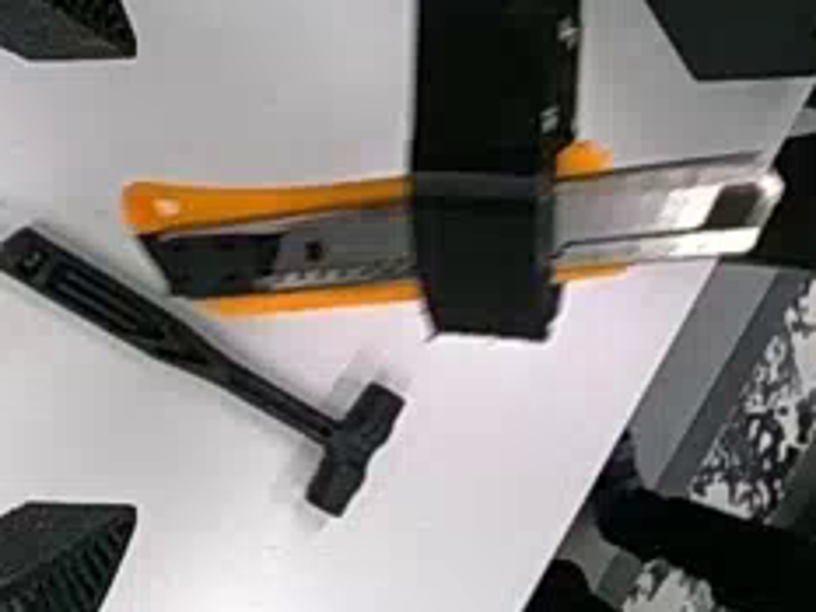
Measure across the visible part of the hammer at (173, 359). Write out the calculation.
Actual span ~ 18.4 cm
Opposite edges: (19, 282), (369, 457)
Span in pixels = sqrt((369 - 19)**2 + (457 - 282)**2) = 391 px
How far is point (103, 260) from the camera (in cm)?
32.8
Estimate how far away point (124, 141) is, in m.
0.327
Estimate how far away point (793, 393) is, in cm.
208.4
